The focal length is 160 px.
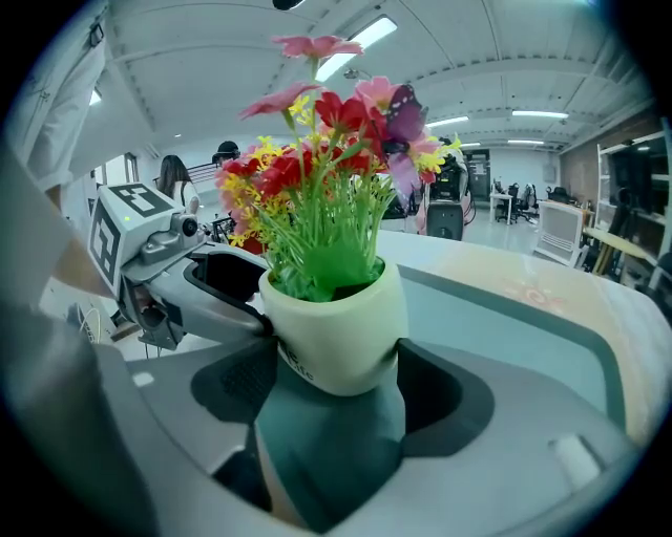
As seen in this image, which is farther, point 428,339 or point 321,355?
point 428,339

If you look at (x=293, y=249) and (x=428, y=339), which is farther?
(x=428, y=339)

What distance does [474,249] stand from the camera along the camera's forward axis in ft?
0.939

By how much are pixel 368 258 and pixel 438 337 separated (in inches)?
4.30

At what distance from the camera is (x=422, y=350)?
6.5cm

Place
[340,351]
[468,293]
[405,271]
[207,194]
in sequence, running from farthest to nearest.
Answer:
[207,194] → [405,271] → [468,293] → [340,351]

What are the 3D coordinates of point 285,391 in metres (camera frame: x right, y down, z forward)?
(-0.042, 0.103, 0.101)

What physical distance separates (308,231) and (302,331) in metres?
0.053

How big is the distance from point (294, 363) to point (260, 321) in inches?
1.51

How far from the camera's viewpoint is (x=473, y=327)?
0.122 m

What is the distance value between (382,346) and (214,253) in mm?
180

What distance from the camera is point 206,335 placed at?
86 millimetres

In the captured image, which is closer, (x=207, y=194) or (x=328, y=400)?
(x=328, y=400)

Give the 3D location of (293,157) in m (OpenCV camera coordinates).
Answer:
(-0.022, -0.052, 0.070)

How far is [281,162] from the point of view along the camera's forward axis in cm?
7.0

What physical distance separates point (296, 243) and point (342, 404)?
11.3 centimetres

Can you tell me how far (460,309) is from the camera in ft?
0.485

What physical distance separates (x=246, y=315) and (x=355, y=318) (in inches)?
3.13

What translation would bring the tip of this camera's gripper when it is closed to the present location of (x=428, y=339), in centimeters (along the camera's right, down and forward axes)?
(9.2, 2.0, 2.0)

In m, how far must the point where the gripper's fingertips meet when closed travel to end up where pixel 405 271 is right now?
0.175

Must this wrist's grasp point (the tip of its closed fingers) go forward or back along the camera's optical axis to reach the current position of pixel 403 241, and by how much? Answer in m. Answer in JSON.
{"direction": "forward", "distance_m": 0.299}

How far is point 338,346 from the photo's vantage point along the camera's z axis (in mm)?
72

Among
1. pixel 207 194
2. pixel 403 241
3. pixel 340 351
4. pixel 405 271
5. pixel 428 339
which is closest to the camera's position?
pixel 340 351

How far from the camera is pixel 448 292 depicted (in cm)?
17.8

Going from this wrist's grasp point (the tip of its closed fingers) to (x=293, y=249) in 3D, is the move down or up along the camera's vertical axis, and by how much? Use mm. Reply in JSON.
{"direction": "up", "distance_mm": 60}

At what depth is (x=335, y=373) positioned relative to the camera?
0.253 feet

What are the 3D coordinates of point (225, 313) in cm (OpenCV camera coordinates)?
(-7.8, 3.6, 9.3)
